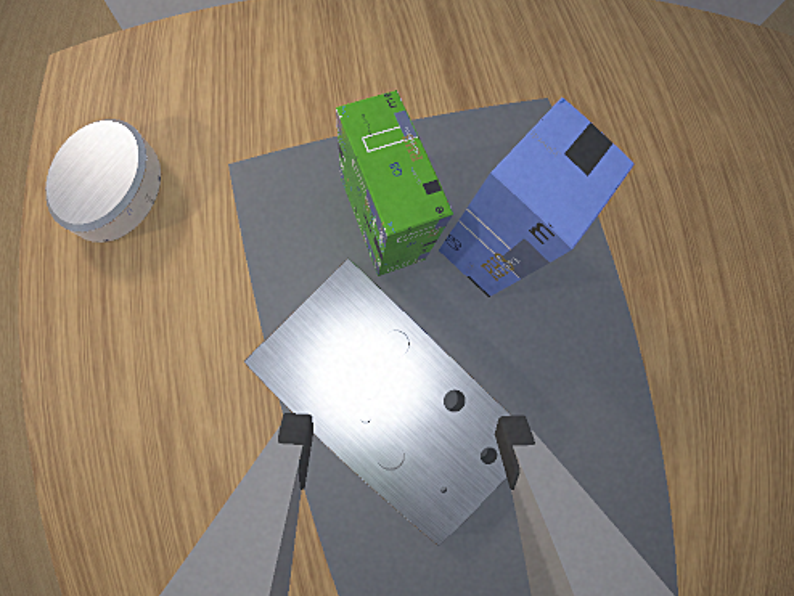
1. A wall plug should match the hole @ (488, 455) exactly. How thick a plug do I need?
0.01 meters
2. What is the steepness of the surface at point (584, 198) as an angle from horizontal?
0°
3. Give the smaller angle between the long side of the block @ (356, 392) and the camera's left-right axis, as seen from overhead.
44°
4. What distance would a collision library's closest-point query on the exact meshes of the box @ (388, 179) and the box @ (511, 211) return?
0.01 meters
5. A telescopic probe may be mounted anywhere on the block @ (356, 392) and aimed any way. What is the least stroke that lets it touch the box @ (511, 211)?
0.05 meters
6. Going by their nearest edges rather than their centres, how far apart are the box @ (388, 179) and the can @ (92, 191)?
0.13 meters
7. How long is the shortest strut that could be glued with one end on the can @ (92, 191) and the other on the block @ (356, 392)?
0.12 meters
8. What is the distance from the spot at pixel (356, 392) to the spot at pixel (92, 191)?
0.21 meters
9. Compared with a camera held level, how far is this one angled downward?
80°
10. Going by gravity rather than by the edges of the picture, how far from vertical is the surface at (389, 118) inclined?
90°
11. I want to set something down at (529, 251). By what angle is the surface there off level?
90°
